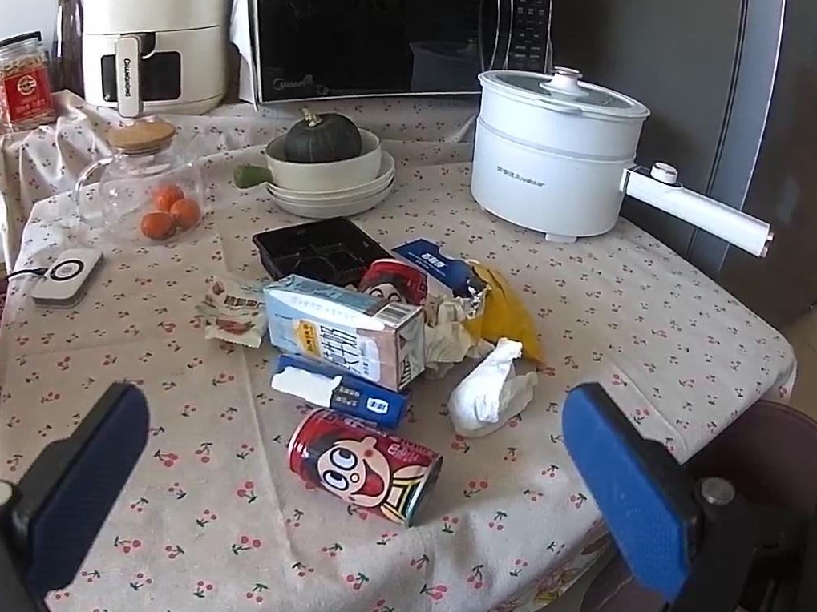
Which way do you tap the crumpled white tissue, left or right in this view, to open the gap between it and the squash?
Answer:
right
Which side of the frame, right or left, would you cut away to lose the yellow wrapper while keeping the squash?
Answer:
right
After mirroring the image horizontally, which of the two has the larger x coordinate, the crumpled white tissue or the blue packet located at (342, 392)?
Answer:
the blue packet
To make the yellow wrapper's bounding box enclose the blue packet located at (342, 392) as well, do you extend it on the right or left side?
Answer:
left
